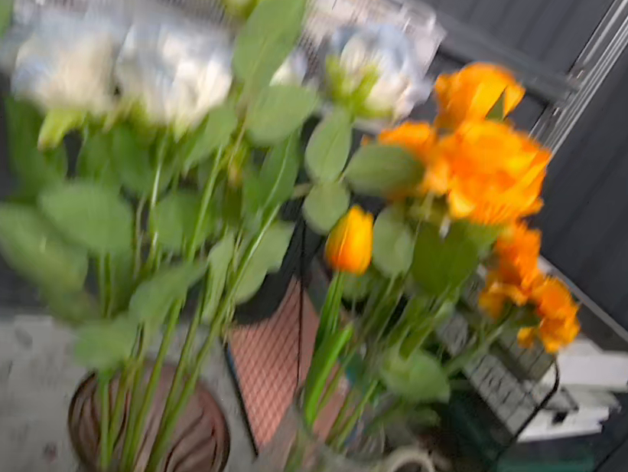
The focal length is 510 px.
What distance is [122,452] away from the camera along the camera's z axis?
0.312 metres

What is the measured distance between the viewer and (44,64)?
266mm

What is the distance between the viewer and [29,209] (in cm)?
28.0

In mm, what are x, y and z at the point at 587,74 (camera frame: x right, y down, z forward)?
(378, -215, 766)

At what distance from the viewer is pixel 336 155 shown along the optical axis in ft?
1.163

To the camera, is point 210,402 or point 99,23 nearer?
point 99,23

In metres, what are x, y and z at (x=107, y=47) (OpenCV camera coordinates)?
(-0.121, -0.102, 0.283)

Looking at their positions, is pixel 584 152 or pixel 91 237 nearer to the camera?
pixel 91 237

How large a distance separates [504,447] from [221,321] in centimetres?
37.0

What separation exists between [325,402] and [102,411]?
18.4 cm

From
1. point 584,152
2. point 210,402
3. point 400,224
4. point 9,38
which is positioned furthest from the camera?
point 584,152

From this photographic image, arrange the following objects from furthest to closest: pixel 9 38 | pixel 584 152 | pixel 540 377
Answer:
pixel 584 152 > pixel 540 377 > pixel 9 38

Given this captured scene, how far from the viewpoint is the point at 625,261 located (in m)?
0.733

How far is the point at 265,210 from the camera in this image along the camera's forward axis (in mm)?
334

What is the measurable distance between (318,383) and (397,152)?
170 mm

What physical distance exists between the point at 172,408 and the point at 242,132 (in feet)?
0.554

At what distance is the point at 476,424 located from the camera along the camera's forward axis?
1.970ft

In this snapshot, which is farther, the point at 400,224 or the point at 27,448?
the point at 27,448

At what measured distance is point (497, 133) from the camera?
0.356 metres

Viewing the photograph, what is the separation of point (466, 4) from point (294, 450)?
0.523 m

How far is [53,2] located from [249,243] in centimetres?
22.9

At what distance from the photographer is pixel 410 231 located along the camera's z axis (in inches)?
16.36

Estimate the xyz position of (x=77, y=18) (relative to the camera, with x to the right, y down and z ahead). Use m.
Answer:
(-0.134, -0.115, 0.273)
